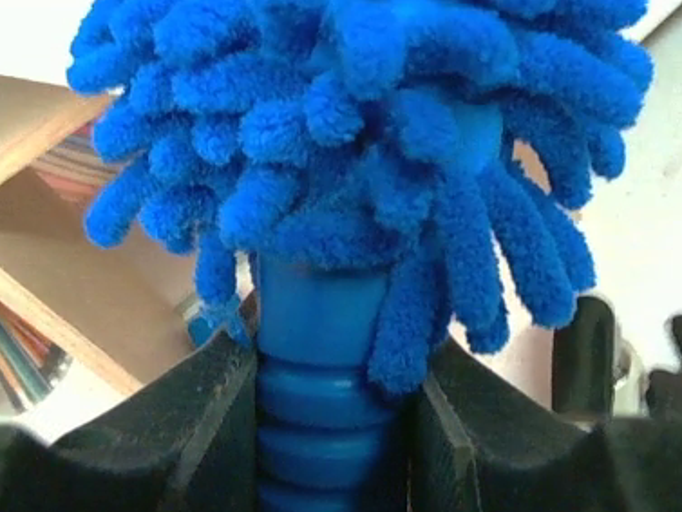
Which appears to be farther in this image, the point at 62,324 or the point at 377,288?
the point at 62,324

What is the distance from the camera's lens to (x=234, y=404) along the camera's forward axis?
0.089m

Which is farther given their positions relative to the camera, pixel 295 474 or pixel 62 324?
pixel 62 324

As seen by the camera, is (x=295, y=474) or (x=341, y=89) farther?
(x=295, y=474)

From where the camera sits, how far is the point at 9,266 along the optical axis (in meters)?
0.297

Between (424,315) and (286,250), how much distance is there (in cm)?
2.3

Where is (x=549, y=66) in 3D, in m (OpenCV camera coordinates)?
(0.026, -0.024, 0.089)

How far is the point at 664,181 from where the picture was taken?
0.430 metres

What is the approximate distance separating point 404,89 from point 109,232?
52 millimetres

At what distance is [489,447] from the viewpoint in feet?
0.234

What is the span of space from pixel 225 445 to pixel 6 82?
0.269m

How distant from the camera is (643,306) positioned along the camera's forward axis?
1.273ft

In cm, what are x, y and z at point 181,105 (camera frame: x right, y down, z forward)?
(-2.0, -1.9, 8.8)

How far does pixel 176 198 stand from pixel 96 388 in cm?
46.6

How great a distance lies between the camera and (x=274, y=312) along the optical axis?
10.5 cm

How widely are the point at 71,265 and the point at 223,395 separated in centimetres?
30.8

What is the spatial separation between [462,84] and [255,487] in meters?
0.066

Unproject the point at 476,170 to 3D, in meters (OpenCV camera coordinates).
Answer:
(0.018, -0.012, 0.096)

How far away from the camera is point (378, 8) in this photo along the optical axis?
0.261 feet

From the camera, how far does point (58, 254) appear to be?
0.364m

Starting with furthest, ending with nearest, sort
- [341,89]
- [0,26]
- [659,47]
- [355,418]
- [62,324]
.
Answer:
1. [659,47]
2. [62,324]
3. [0,26]
4. [355,418]
5. [341,89]

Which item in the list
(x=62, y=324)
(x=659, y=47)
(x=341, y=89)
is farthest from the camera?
(x=659, y=47)

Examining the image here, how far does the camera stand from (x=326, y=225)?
92 mm
